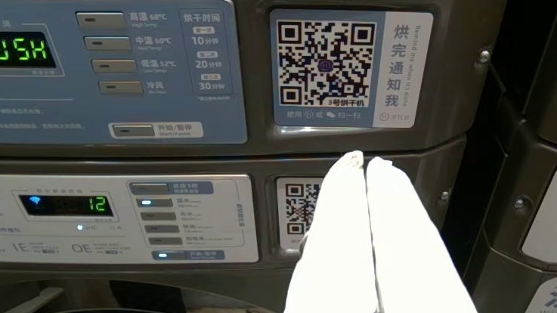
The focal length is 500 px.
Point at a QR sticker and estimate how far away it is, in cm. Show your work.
Position in the image: (327, 48)
Opposite edges: (278, 63), (374, 63)
Size in pixels = 374 - 278 = 96 px
Physical size: about 6.2 cm
Distance from the camera = focal length * physical size / size in pixels = 500 * 6.2 / 96 = 32.3 cm
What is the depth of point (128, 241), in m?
0.426
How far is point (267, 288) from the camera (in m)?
0.485
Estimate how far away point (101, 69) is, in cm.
31.3
